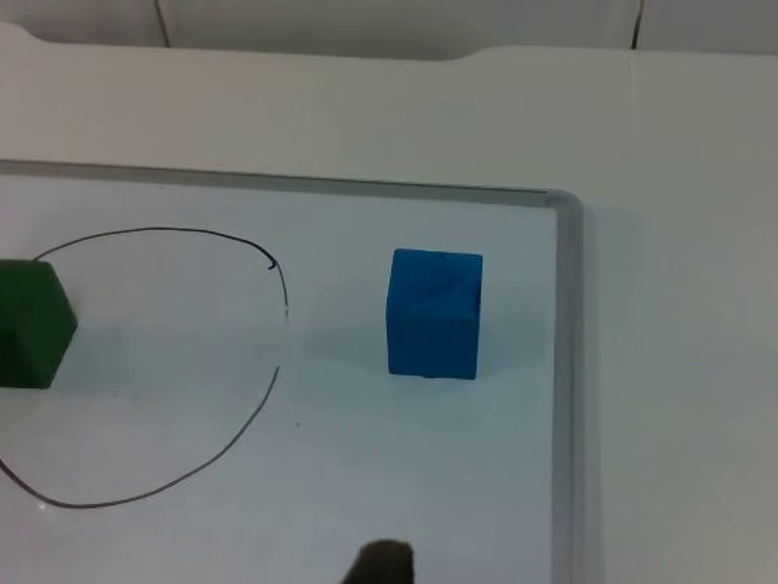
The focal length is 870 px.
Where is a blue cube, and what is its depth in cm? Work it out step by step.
Position in the image: (433, 313)
Opposite edges: (428, 377), (437, 252)
Apparent span = √((437 − 428)² + (377 − 252)²) = 125 px
Physical span ≈ 6.8 cm
Depth = focal length × physical span / apparent span = 870 × 6.8 / 125 = 47.3 cm
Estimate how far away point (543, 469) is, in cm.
43.9
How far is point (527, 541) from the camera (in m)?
0.411
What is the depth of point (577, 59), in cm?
70.4
